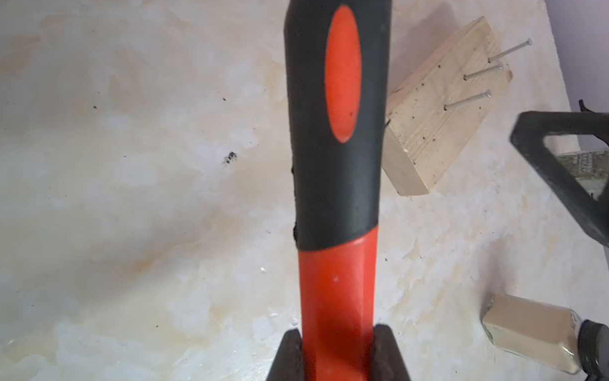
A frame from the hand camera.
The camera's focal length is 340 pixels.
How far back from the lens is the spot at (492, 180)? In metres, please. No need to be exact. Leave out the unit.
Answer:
0.40
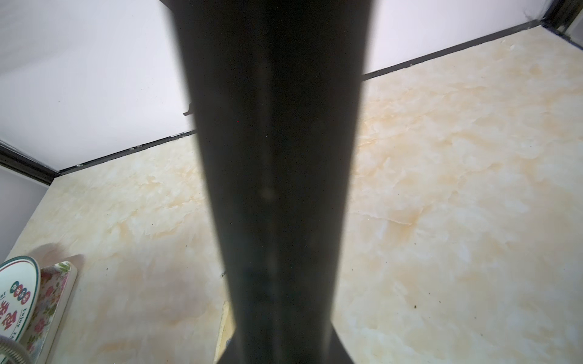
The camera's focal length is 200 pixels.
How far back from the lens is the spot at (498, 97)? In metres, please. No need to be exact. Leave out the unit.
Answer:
0.31
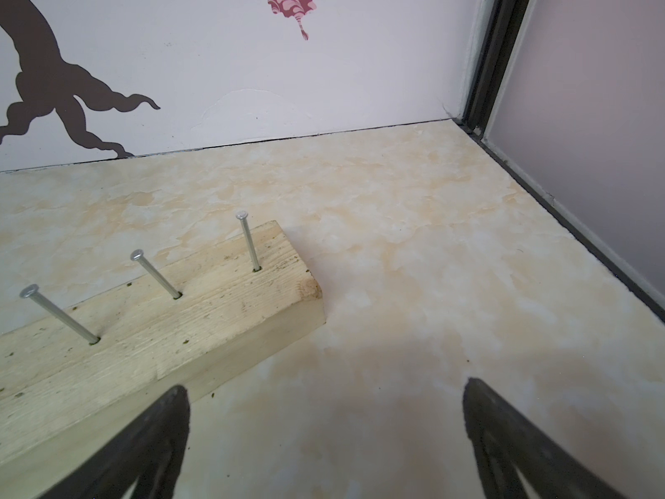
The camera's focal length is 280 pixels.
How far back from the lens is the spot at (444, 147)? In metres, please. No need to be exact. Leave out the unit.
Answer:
0.38
